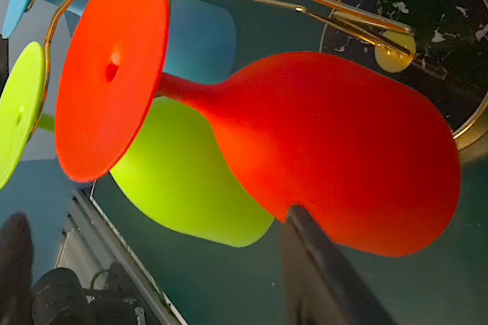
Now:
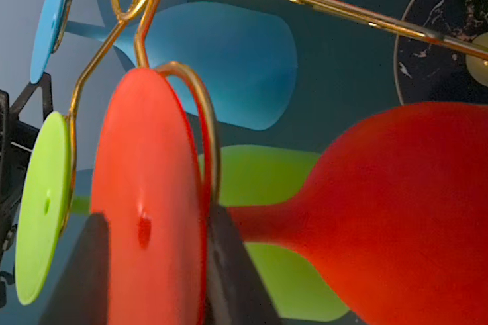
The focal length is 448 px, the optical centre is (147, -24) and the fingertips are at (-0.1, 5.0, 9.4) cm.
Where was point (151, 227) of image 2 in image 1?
[118, 68]
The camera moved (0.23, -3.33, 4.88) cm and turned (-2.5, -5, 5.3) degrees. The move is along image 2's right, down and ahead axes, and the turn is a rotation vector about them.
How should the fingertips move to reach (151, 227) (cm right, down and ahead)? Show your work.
Same point in image 1: (118, 68)
Lens distortion: small
Without the rotation = (118, 68) rotated by (2.5, 5, -5.3) degrees = (165, 48)
Disparity in y = 48 − 227 = -179 px
Pixels from centre = 48 − (-24) = 72 px
Depth = (focal length × move down − pixels from centre × move ahead) / disparity = (448 × (-3.33) − 72 × 4.88) / (-179) = (-1491.84 − 351.36) / (-179) = -1843.2 / (-179) = 10.3 cm
Right of the camera ≈ 0.1 cm
Down from the camera ≈ 5.4 cm
Offset = (right, down, depth) − fingertips = (0.1, 5.4, 10.3) − (-0.1, 5.0, 9.4) = (0.2, 0.4, 0.9) cm
Is that point where the fingertips would close? maybe
